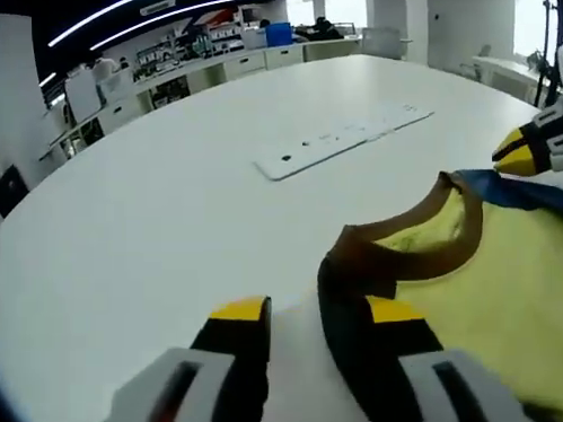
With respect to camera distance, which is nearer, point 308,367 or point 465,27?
point 308,367

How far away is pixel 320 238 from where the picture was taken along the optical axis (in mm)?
174

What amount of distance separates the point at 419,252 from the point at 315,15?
21.353 ft

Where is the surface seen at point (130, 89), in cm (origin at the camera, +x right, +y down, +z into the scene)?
(-129.6, -95.7, 148.7)

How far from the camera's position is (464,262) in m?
0.124

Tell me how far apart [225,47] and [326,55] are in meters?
3.316

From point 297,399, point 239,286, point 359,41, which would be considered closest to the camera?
point 297,399

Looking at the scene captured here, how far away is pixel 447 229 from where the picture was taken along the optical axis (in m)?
0.144

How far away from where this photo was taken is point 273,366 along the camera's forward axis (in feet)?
0.373

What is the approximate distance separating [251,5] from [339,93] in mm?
6963

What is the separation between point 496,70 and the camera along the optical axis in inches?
40.88

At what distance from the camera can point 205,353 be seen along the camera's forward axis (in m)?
0.072

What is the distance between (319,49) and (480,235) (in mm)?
2712

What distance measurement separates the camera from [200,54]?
13.927 ft

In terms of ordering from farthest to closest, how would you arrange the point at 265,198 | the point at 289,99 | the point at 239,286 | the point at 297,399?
1. the point at 289,99
2. the point at 265,198
3. the point at 239,286
4. the point at 297,399

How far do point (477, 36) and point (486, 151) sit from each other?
4.745 m

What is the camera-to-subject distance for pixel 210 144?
33.3cm

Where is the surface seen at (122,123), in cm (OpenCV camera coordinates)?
(-130.6, -66.2, 150.2)

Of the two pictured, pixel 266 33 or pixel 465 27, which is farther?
pixel 465 27

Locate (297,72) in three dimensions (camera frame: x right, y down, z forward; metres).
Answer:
(0.037, -0.420, 0.638)

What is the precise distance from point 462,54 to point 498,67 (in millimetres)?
2895

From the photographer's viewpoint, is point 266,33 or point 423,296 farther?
point 266,33

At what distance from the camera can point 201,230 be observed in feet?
0.669
